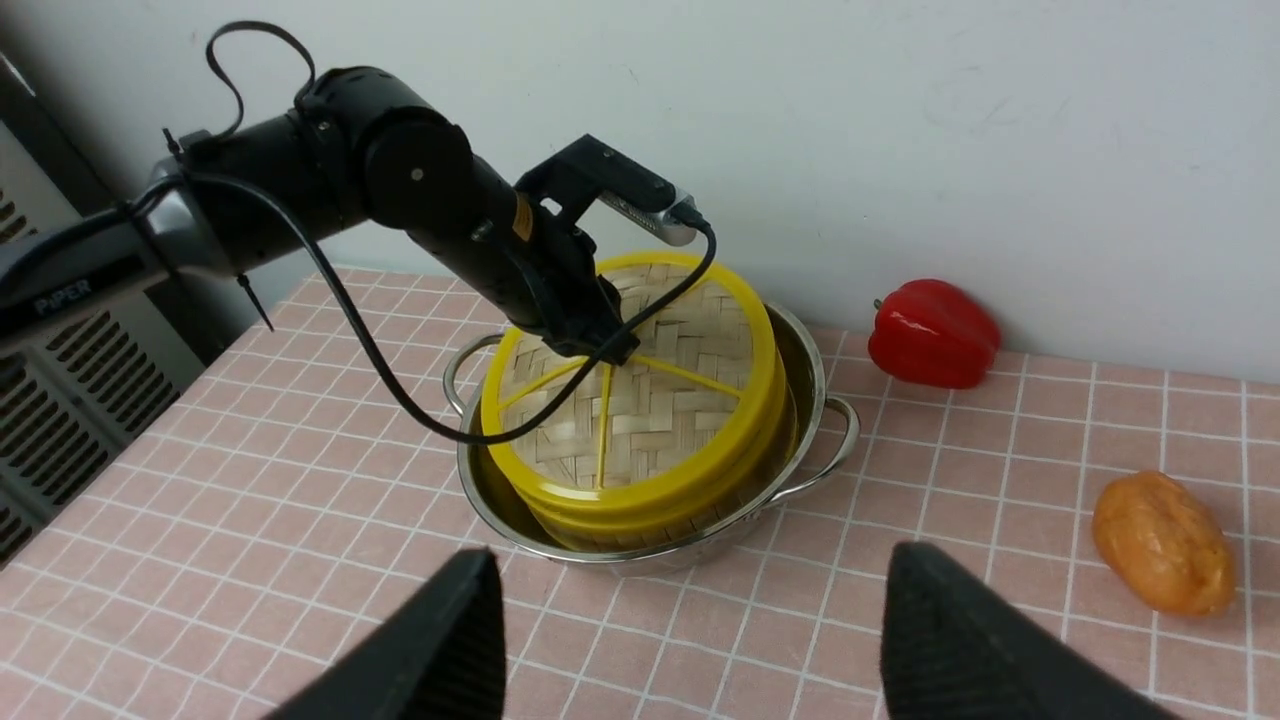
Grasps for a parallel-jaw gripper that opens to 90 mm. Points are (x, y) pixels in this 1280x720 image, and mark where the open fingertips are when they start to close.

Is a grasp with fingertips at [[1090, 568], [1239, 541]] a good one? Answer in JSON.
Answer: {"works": true}

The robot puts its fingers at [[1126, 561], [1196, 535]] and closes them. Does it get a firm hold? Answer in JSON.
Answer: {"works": false, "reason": "too_narrow"}

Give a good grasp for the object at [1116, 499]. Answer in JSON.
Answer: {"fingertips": [[1093, 569], [1227, 526]]}

